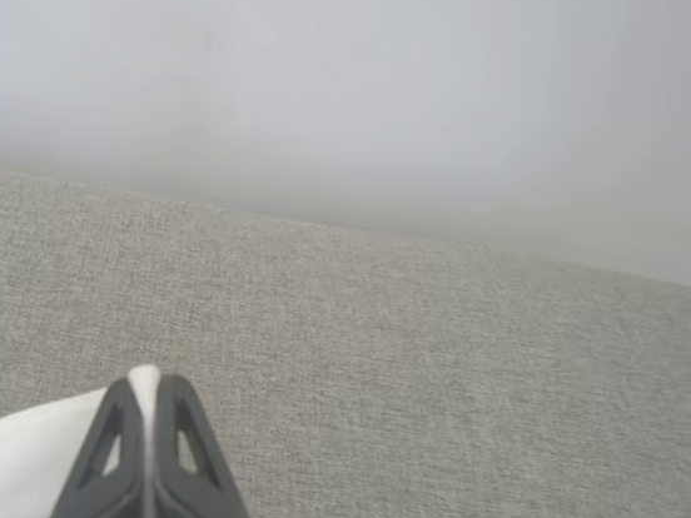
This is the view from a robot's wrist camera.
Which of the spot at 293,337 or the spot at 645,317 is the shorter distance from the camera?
the spot at 293,337

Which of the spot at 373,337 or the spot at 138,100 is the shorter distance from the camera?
the spot at 373,337

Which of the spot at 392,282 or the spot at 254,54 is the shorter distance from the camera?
the spot at 392,282

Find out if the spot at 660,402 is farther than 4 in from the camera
yes

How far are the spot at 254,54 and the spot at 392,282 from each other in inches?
8.0 in

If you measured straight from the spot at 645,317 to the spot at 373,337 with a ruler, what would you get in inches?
3.8 in

